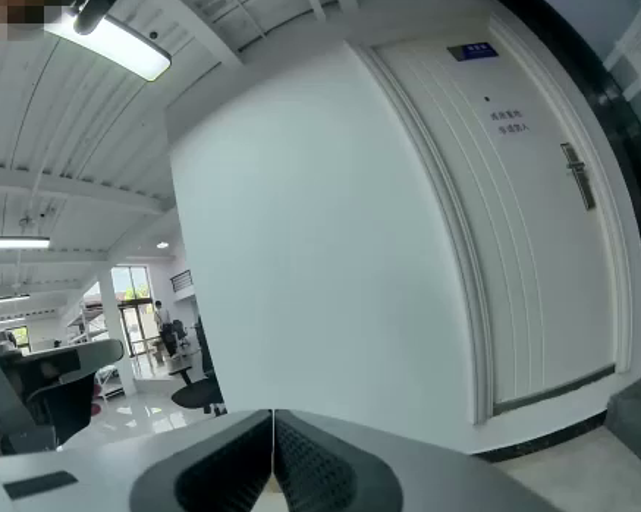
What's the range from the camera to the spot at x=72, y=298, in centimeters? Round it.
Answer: Estimated at 367 cm.
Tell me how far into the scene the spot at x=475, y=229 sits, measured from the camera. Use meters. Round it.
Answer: Around 0.99 m.
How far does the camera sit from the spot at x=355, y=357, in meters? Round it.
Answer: 1.03 m.
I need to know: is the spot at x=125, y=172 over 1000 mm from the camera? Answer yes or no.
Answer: Yes
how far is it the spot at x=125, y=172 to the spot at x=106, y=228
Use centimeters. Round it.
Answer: They're about 156 cm apart.
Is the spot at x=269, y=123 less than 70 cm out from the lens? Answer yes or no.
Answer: No
